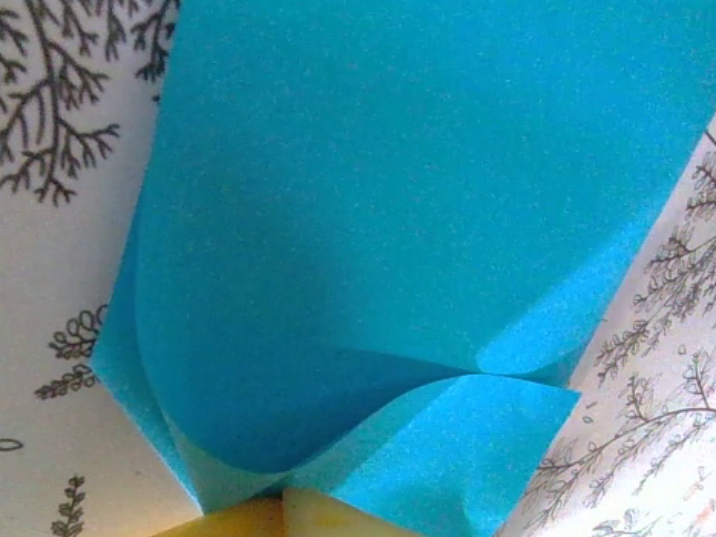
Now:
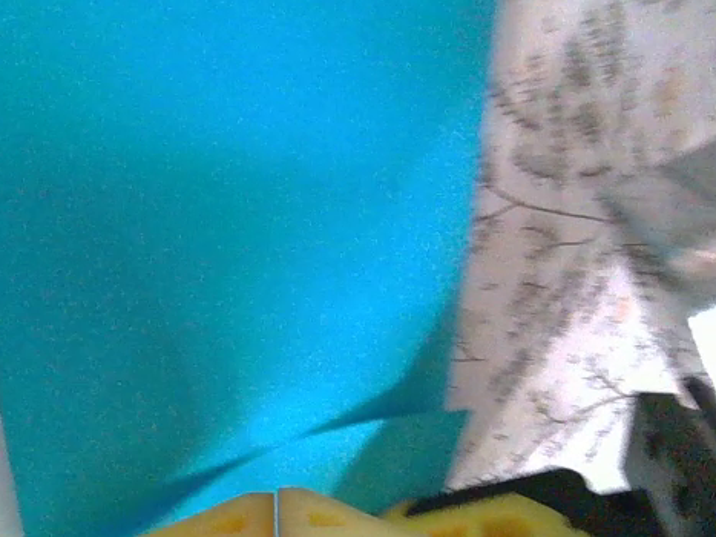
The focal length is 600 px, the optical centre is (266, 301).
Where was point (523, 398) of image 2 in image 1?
[623, 379]
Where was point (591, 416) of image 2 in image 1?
[672, 422]
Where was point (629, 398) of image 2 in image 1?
[711, 412]
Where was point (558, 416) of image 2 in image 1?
[645, 412]
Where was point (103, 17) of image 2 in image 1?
out of view
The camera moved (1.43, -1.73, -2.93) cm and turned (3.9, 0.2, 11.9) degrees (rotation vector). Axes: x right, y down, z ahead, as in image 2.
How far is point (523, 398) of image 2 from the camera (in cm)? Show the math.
Match in image 1: (623, 379)
Lens distortion: small
With the camera's turn undone = (623, 379) rotated by (-3.9, -0.2, -11.9) degrees = (635, 345)
Disparity in x = 635 − 523 = 112 px
Pixels from centre = 635 − 266 = 369 px
Depth = (focal length × move right − pixels from centre × move ahead) / disparity = (600 × 1.43 − 369 × (-2.93)) / 112 = (858 − (-1081.17)) / 112 = 1939.17 / 112 = 17.3 cm
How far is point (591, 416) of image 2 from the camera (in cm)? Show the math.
Match in image 1: (672, 422)
Lens distortion: small
With the camera's turn undone = (672, 422) rotated by (-3.9, -0.2, -11.9) degrees = (694, 377)
Disparity in x = 694 − 591 = 103 px
Pixels from centre = 694 − 266 = 428 px
Depth = (focal length × move right − pixels from centre × move ahead) / disparity = (600 × 1.43 − 428 × (-2.93)) / 103 = (858 − (-1254.04)) / 103 = 2112.04 / 103 = 20.5 cm
